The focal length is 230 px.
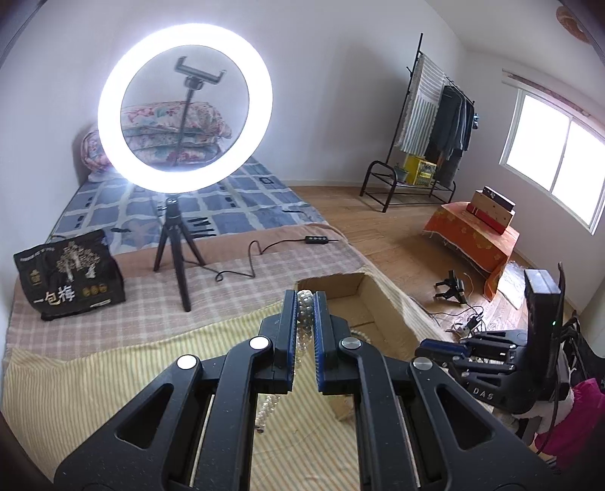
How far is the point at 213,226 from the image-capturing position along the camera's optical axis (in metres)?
0.66

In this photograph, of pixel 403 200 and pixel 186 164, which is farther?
pixel 403 200

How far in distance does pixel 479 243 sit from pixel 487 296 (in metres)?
0.38

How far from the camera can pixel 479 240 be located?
1285mm

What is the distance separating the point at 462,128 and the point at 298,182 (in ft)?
5.65

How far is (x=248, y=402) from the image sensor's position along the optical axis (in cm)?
5.1

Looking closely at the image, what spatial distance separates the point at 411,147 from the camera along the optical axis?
1836 mm

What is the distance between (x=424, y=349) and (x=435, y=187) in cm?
305.0

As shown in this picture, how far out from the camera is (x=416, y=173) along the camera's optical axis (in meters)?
2.00

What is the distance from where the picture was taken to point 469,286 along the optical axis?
4.051 feet

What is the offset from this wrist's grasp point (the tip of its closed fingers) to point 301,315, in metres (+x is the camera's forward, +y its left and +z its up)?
(-0.020, 0.001, -0.004)

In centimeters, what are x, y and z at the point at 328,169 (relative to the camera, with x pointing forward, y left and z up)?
(204.5, -22.3, 62.5)

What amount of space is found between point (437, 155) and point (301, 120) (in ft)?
5.11

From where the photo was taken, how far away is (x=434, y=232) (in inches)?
62.50

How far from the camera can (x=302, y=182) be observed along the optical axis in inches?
78.33

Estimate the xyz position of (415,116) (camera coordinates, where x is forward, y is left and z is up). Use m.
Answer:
(1.649, -0.971, 1.050)

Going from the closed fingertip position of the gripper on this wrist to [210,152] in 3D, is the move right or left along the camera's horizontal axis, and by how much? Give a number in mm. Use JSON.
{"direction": "left", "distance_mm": 141}

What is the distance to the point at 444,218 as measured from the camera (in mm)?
1496

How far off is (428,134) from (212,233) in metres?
2.16

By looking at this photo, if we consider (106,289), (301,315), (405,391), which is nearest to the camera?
(405,391)

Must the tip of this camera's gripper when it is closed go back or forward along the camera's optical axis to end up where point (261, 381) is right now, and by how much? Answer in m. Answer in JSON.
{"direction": "back", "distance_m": 0.066}

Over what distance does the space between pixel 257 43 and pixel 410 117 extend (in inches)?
52.40

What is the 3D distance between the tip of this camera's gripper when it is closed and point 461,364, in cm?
16.7

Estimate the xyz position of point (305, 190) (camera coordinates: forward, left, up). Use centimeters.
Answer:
(192.4, -1.9, 39.6)

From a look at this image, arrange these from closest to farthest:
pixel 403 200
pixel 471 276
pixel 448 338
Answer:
pixel 448 338 < pixel 471 276 < pixel 403 200

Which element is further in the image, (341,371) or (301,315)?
(301,315)

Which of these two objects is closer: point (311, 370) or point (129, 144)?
point (129, 144)
